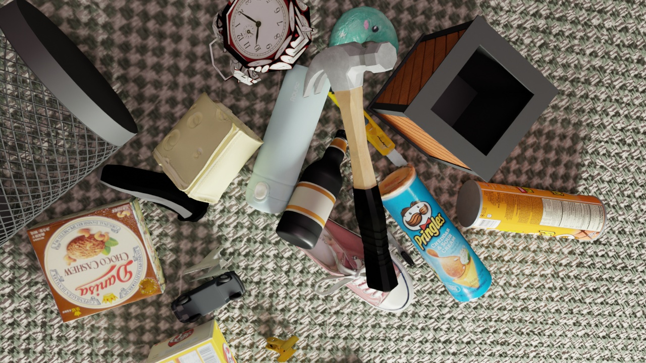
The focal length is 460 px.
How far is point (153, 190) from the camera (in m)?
0.625
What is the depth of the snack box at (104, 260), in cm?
66.3
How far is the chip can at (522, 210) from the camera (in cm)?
73.5
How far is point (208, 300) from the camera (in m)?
0.685
